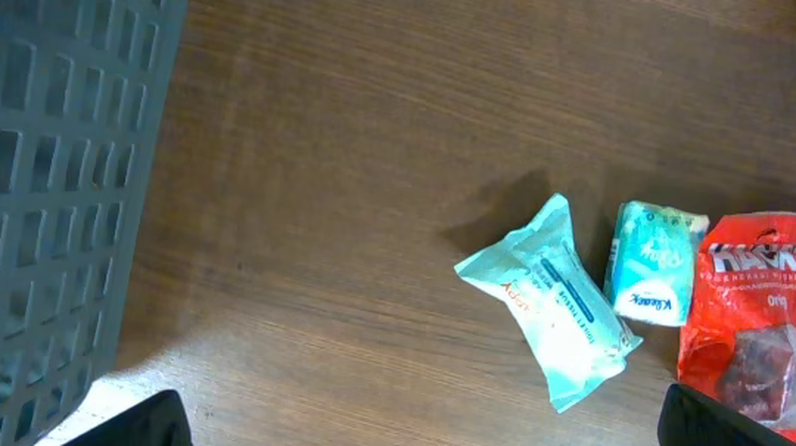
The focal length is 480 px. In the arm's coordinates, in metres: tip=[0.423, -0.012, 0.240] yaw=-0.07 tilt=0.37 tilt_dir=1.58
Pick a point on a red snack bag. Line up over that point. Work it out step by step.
Red snack bag: at (755, 327)
Where the gripper would land: (437, 262)
Offset right in the image ~ 0.205 m
Offset up in the image ~ -0.035 m
Image right, in the arm's axes = (cos(yaw), sin(yaw)) = (cos(-0.07), sin(-0.07)) = (0.998, -0.070)
Image up, in the arm's axes = (-sin(yaw), cos(yaw)) = (0.070, 0.998)
Move = offset right * image right + offset up * image up = 0.205 * (0.998, -0.070) + (-0.035) * (0.070, 0.998) = (0.202, -0.049) m
Goal = tip + move = (0.423, -0.012) + (0.202, -0.049) = (0.625, -0.061) m
Length of the move = sqrt(0.202**2 + (-0.049)**2) = 0.208 m
Lined up to begin with (within 0.02 m)? 0.208 >= 0.02, so no
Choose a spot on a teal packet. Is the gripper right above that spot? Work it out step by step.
Teal packet: at (525, 271)
Where the gripper would land: (437, 262)
Offset right in the image ~ 0.056 m
Offset up in the image ~ 0.000 m
Image right, in the arm's axes = (cos(yaw), sin(yaw)) = (cos(-0.07), sin(-0.07)) = (0.998, -0.070)
Image up, in the arm's axes = (-sin(yaw), cos(yaw)) = (0.070, 0.998)
Move = offset right * image right + offset up * image up = 0.056 * (0.998, -0.070) + 0.000 * (0.070, 0.998) = (0.056, -0.004) m
Goal = tip + move = (0.423, -0.012) + (0.056, -0.004) = (0.479, -0.016) m
Length of the move = sqrt(0.056**2 + (-0.004)**2) = 0.056 m
Lined up (within 0.02 m)? 0.056 >= 0.02, so no
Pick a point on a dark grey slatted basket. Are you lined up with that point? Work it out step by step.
Dark grey slatted basket: at (64, 40)
Where the gripper would land: (437, 262)
Offset right in the image ~ -0.168 m
Offset up in the image ~ 0.115 m
Image right, in the arm's axes = (cos(yaw), sin(yaw)) = (cos(-0.07), sin(-0.07)) = (0.998, -0.070)
Image up, in the arm's axes = (-sin(yaw), cos(yaw)) = (0.070, 0.998)
Move = offset right * image right + offset up * image up = -0.168 * (0.998, -0.070) + 0.115 * (0.070, 0.998) = (-0.160, 0.127) m
Goal = tip + move = (0.423, -0.012) + (-0.160, 0.127) = (0.263, 0.115) m
Length of the move = sqrt((-0.160)**2 + 0.127**2) = 0.204 m
Lined up (within 0.02 m)? 0.204 >= 0.02, so no
